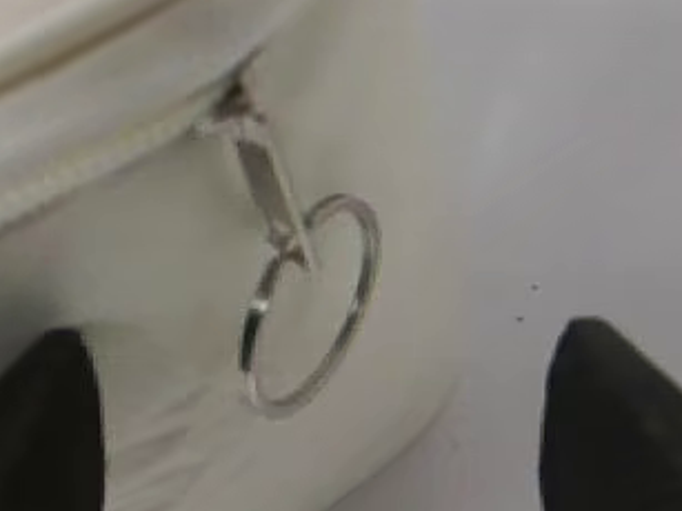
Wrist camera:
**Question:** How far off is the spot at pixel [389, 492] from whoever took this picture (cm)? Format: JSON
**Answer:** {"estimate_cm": 19.9}

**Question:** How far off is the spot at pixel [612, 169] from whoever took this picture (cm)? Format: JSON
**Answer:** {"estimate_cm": 23.5}

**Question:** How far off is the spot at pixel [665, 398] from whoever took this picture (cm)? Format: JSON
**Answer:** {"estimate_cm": 10.1}

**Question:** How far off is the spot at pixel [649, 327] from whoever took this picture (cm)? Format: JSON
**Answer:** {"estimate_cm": 21.6}

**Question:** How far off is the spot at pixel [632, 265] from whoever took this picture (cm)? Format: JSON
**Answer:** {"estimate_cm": 22.3}

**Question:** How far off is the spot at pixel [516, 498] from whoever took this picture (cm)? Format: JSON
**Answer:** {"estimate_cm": 19.5}

